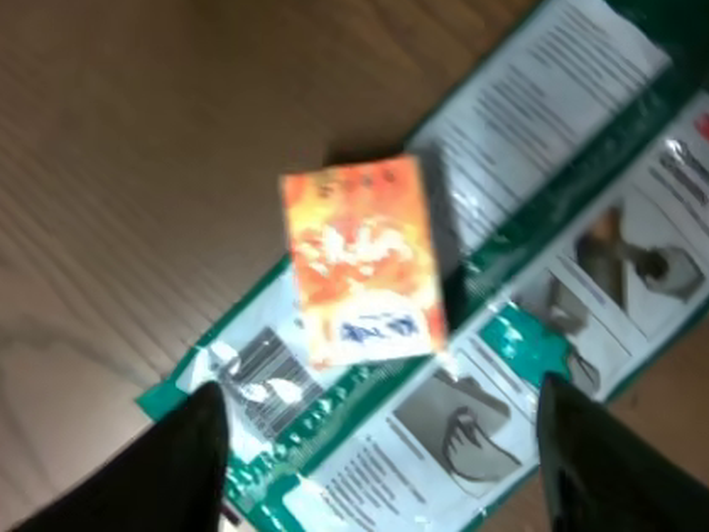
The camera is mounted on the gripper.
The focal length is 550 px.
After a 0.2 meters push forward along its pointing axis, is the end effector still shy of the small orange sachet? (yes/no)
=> No.
